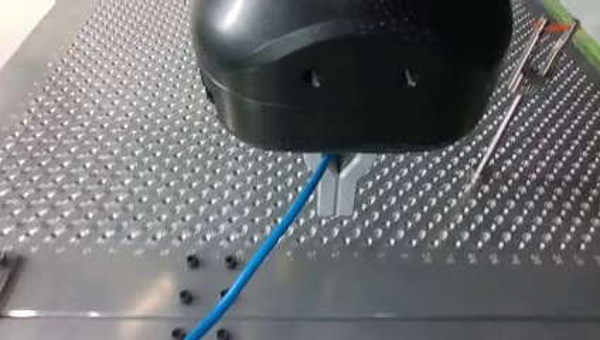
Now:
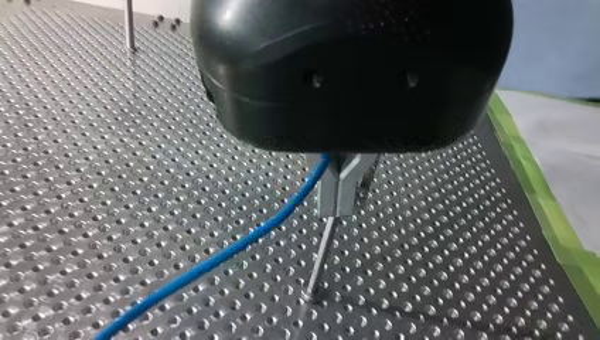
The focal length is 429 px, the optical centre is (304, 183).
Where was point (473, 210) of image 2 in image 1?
[573, 103]
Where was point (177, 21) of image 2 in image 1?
out of view
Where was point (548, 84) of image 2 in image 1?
out of view
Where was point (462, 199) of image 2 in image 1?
[561, 94]
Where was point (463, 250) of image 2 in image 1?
[576, 133]
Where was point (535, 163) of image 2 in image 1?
out of view
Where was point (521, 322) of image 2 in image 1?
out of view
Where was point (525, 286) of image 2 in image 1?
out of view
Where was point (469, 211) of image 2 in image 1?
[570, 104]
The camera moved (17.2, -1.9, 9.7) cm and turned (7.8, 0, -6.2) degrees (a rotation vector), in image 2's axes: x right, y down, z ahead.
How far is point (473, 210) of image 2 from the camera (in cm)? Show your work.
Match in image 1: (573, 103)
Lens distortion: small
With the camera's turn undone = (573, 103) rotated by (-7.8, 0, 6.2) degrees = (574, 191)
Shift in x = 574 - 473 = 101 px
Pixels from centre = 574 - 304 = 270 px
Depth = (focal length * move right - pixels from centre * move ahead) / shift = (429 * 17.2 - 270 * 9.7) / 101 = (7378.8 - 2619) / 101 = 4759.8 / 101 = 47.1 cm
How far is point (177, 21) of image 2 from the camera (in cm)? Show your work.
Match in image 1: out of view, so can't triangulate
Estimated depth ~ 76.2 cm
